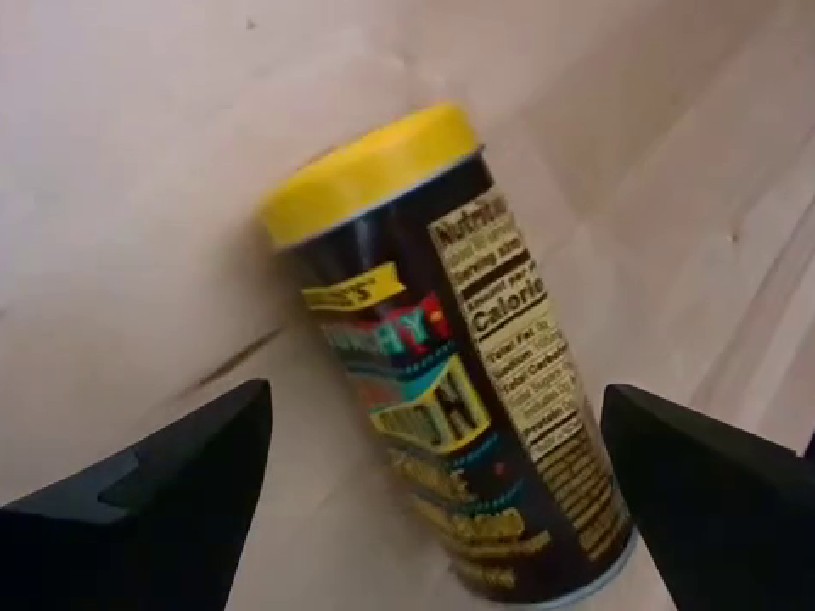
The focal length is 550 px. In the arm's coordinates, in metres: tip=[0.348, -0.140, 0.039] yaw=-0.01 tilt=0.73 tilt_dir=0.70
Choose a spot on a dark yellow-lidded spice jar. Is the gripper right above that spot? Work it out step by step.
Dark yellow-lidded spice jar: at (462, 355)
Spot straight below the gripper: (422, 406)
Offset right in the picture ≈ 0.007 m
Offset up in the picture ≈ 0.011 m
Picture right, in the arm's axes = (cos(yaw), sin(yaw)) = (cos(-0.01), sin(-0.01)) = (1.000, -0.010)
Picture up, in the arm's axes = (-sin(yaw), cos(yaw)) = (0.010, 1.000)
Move = offset right · picture right + offset up · picture up = 0.007 · (1.000, -0.010) + 0.011 · (0.010, 1.000) = (0.007, 0.011) m
Goal = tip + move = (0.348, -0.140) + (0.007, 0.011) = (0.355, -0.129) m
Length of the move = √(0.007² + 0.011²) = 0.013 m
Lined up (within 0.02 m)? 0.013 < 0.02, so yes
